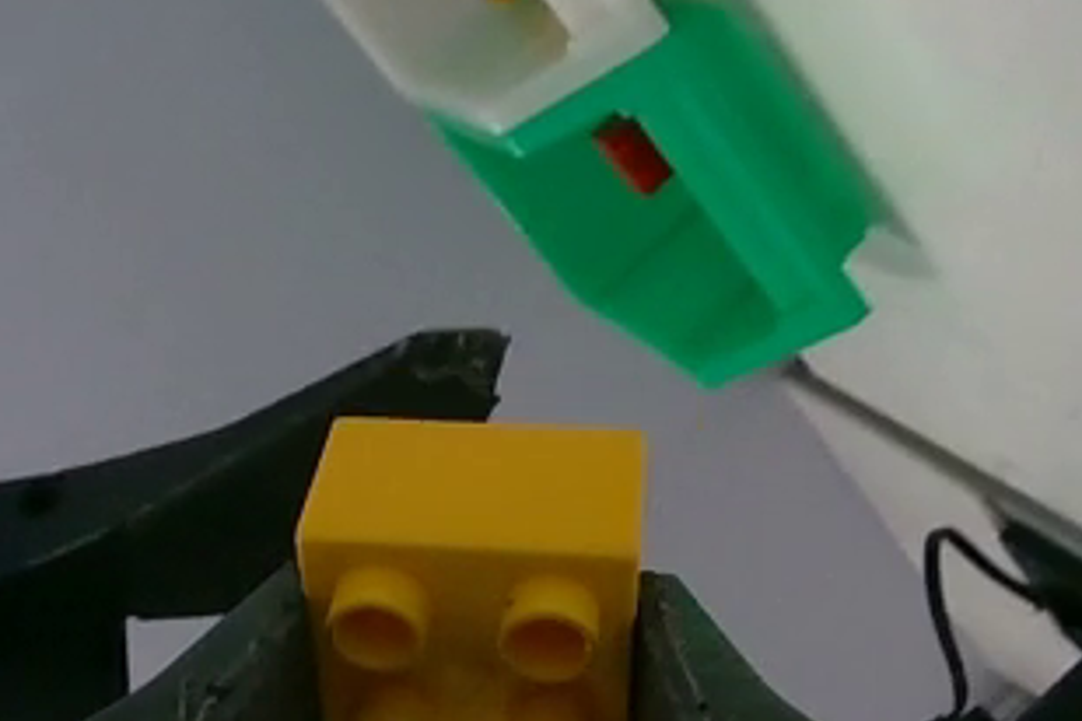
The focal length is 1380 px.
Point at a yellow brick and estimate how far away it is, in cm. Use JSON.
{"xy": [467, 551], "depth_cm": 12.0}
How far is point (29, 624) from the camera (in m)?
0.216
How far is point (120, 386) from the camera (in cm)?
68.3
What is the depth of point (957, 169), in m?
0.385
